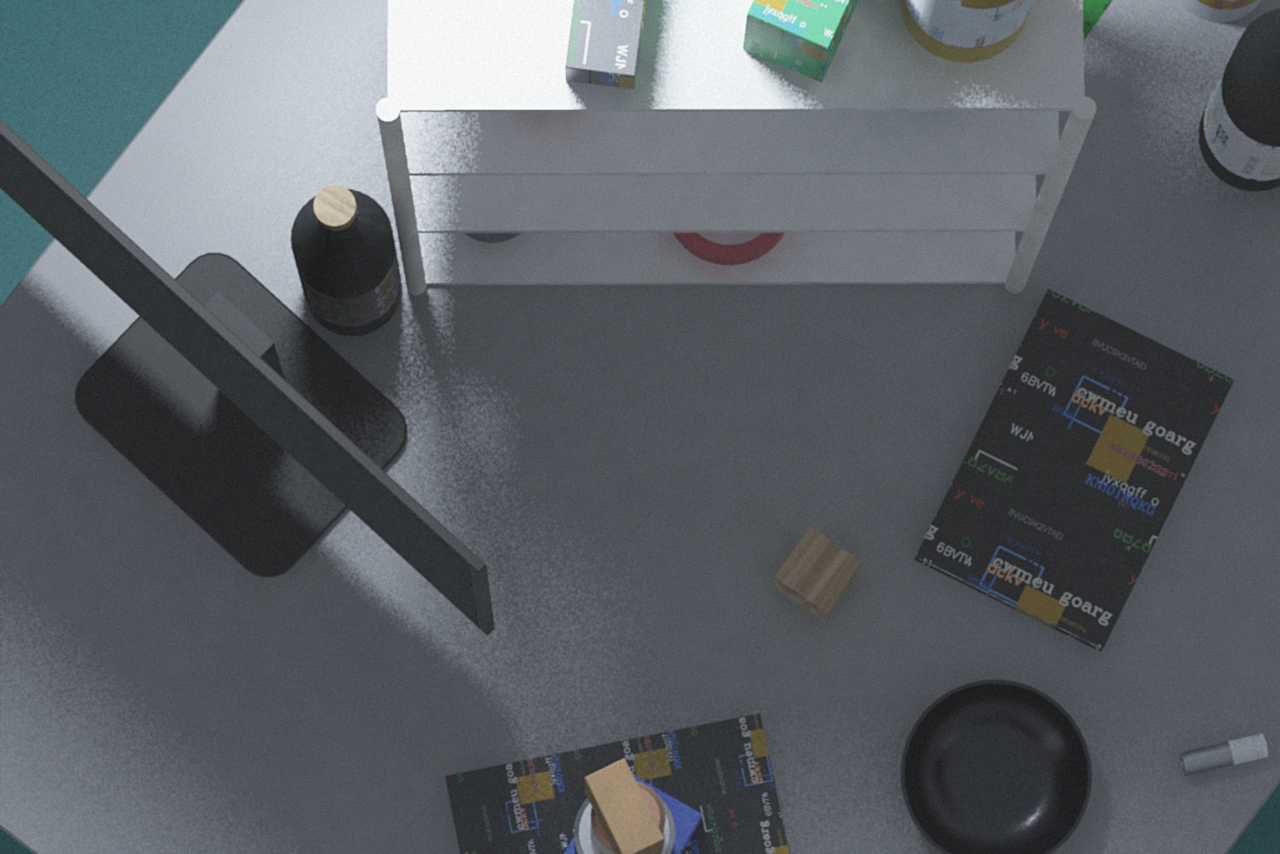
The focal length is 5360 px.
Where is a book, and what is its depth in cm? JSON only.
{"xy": [1074, 470], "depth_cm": 409.7}
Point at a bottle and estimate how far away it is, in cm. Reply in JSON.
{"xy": [347, 261], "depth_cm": 391.8}
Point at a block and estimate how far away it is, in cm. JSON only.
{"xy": [816, 573], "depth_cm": 405.4}
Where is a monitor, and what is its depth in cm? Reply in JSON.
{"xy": [234, 409], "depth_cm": 410.9}
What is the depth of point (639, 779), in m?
4.021
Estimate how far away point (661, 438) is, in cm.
411.9
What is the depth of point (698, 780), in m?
4.061
